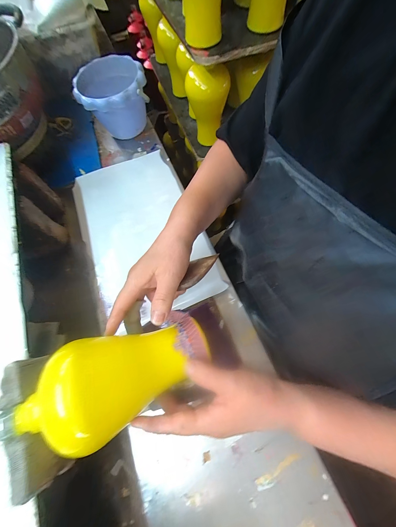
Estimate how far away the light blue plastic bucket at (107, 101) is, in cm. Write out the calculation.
Endpoints: (116, 54), (116, 139)
Physical span ≈ 20.7 cm
Span in the image = 139 − 54 = 85 px
Focal length ≈ 210 px
Distance = focal length × physical span ÷ span in the image = 210 × 20.7 ÷ 85 = 51.1 cm
